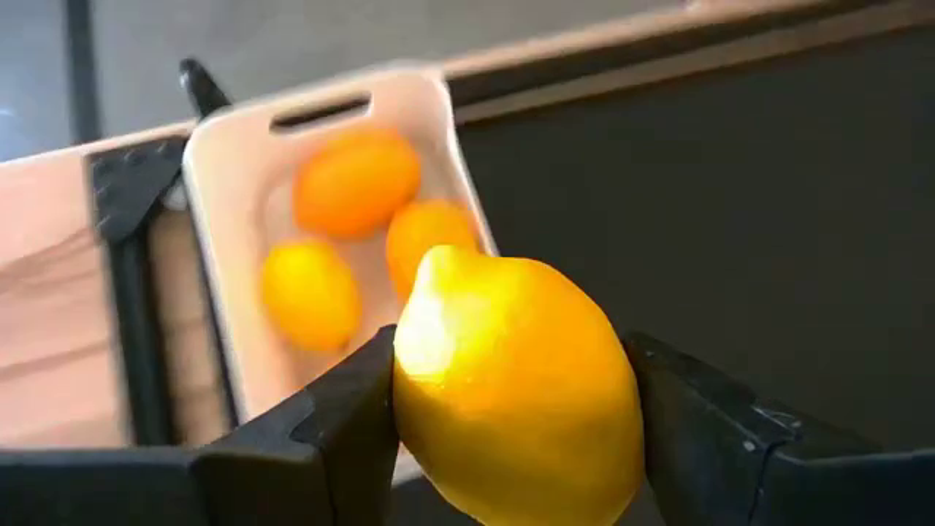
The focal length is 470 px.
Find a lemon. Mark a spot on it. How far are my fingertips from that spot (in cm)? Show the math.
Where the fingertips would meet: pixel (515, 350), depth ≈ 11.0 cm
Lemon: pixel (310, 291), depth ≈ 25.5 cm
Forward = object depth - fingertip depth = 25.5 - 11.0 = 14.5 cm
Right of the fingertips ≈ -9.7 cm
Down from the fingertips ≈ -0.6 cm
Straight-line distance = √(forward² + right² + down²) = √(14.5² + (-9.7)² + (-0.6)²) = 17.5 cm
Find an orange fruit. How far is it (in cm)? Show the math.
Location: (358, 177)
Edge pixels: (306, 229), (402, 138)
Span in the image = √((402 - 306)² + (229 - 138)²) = 132 px
Real span ≈ 7.7 cm
Depth = focal length · real span / span in the image = 470 · 7.7 / 132 = 27.4 cm
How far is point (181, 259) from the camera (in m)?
0.303
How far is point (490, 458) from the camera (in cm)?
8.3
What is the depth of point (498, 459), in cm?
8.2
